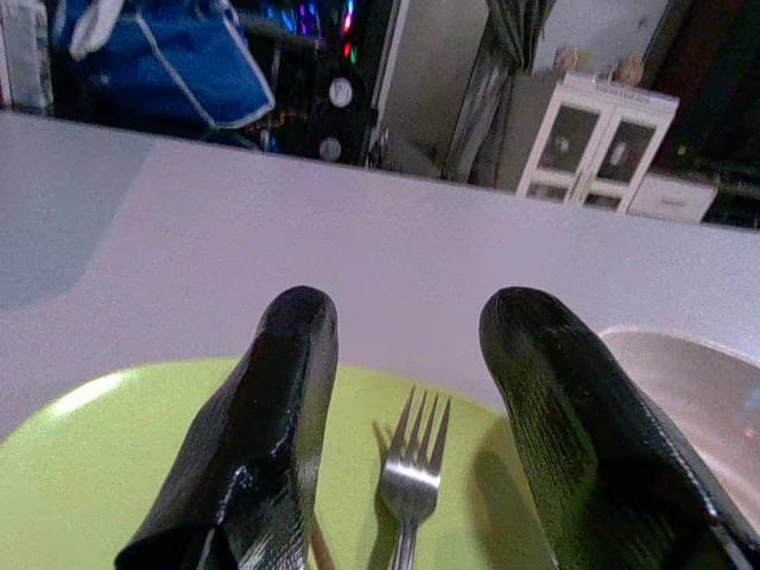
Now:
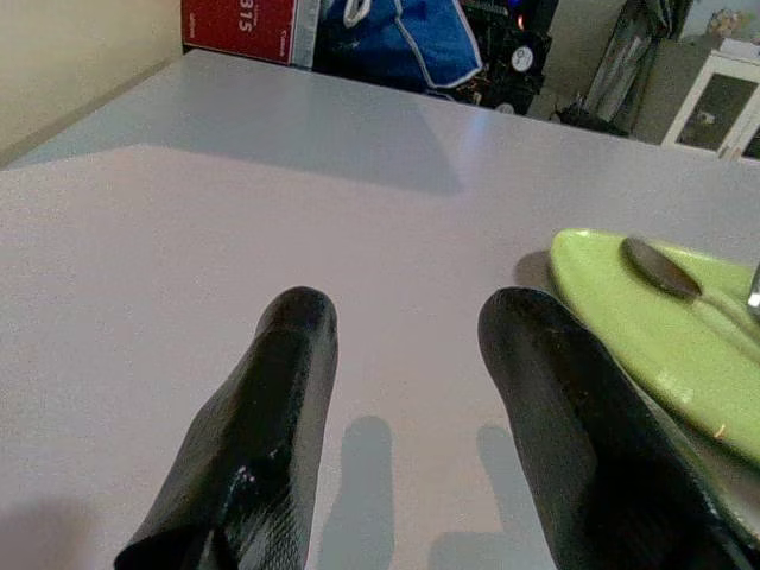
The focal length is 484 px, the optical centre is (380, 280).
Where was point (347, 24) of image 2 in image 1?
[75, 56]
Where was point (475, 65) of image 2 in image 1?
[266, 102]
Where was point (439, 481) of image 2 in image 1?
out of view
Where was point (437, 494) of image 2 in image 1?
out of view
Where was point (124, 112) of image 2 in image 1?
out of view
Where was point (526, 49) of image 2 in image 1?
[344, 82]
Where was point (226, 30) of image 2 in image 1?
out of view
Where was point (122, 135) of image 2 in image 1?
out of view
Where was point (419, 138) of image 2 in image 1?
[93, 202]
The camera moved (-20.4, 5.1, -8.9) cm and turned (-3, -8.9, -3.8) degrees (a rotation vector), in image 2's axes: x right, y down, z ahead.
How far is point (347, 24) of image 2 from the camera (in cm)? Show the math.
Match in image 1: (75, 56)
Lens distortion: small
With the camera's turn undone = (75, 56) rotated by (3, 8.9, 3.8) degrees = (180, 27)
Shift in x = 180 - 347 = -167 px
Pixels from centre = 180 - 380 = -200 px
Depth = (focal length * move right - pixels from centre * move ahead) / shift = (484 * (-20.4) - (-200) * (-8.9)) / (-167) = (-9873.6 - 1780) / (-167) = -11653.6 / (-167) = 69.8 cm
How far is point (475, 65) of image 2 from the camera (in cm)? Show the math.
Match in image 1: (266, 102)
Lens distortion: small
With the camera's turn undone = (266, 102) rotated by (3, 8.9, 3.8) degrees = (354, 72)
Shift in x = 354 - 475 = -121 px
Pixels from centre = 354 - 380 = -26 px
Depth = (focal length * move right - pixels from centre * move ahead) / shift = (484 * (-20.4) - (-26) * (-8.9)) / (-121) = (-9873.6 - 231.4) / (-121) = -10105 / (-121) = 83.5 cm
